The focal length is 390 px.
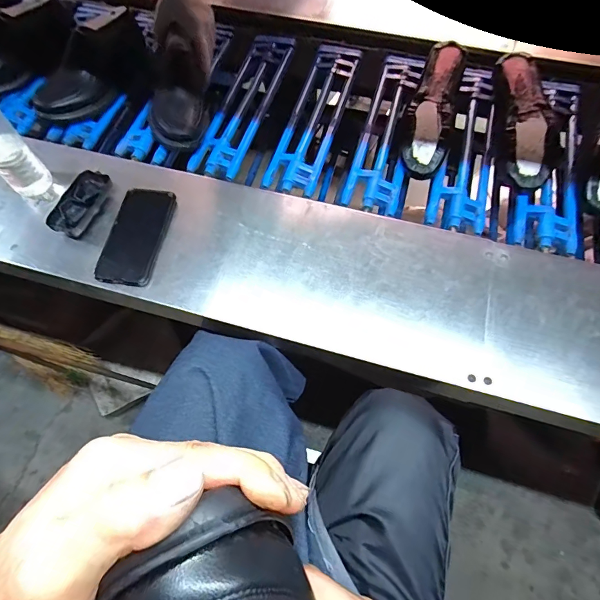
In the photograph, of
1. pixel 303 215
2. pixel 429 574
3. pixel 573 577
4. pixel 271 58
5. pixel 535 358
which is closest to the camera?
pixel 429 574

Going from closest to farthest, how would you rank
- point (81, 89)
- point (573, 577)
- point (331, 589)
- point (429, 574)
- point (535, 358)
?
point (331, 589), point (429, 574), point (535, 358), point (81, 89), point (573, 577)

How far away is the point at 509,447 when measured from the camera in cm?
122.0

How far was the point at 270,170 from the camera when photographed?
71.4 centimetres

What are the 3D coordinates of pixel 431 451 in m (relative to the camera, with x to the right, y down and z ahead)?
(0.145, 0.167, 0.435)

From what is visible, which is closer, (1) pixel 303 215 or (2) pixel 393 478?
(2) pixel 393 478

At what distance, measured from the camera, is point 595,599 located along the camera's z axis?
1.067m

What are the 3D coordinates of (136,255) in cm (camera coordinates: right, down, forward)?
(-23.9, -6.4, 57.5)

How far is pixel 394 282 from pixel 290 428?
0.245 metres

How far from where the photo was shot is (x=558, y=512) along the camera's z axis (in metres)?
1.117

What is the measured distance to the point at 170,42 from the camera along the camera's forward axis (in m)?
0.717

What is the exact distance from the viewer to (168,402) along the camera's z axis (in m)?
0.442

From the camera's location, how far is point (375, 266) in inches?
22.52

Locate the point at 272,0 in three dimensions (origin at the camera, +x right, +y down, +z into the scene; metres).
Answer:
(-0.073, -0.795, 1.047)

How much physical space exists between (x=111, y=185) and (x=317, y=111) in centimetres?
41.2

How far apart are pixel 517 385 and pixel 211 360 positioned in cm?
38.4

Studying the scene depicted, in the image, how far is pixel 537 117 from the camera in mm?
652

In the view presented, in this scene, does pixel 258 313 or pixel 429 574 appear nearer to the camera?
pixel 429 574

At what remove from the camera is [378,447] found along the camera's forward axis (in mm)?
433

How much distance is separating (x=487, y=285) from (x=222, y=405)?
397mm

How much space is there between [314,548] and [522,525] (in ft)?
3.332

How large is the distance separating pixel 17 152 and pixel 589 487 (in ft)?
5.076
